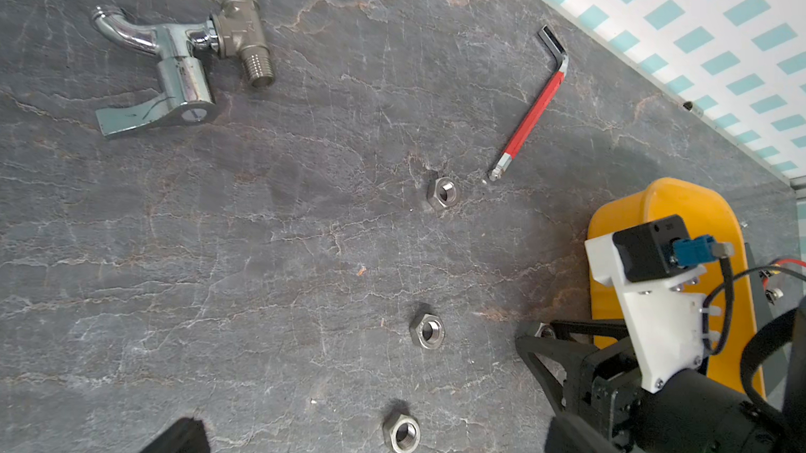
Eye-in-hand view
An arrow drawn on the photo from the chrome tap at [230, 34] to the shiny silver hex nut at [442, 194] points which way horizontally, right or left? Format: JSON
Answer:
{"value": "right"}
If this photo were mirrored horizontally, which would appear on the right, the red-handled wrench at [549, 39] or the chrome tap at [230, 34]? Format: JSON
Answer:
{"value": "the chrome tap"}
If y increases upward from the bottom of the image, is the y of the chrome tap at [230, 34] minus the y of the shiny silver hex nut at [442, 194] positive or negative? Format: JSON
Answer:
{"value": "positive"}
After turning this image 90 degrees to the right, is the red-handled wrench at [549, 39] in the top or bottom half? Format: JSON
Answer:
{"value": "bottom"}
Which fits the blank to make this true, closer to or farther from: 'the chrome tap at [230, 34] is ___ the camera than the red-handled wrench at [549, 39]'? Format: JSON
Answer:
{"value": "closer to"}
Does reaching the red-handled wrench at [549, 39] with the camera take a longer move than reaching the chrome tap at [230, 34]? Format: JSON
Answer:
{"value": "yes"}
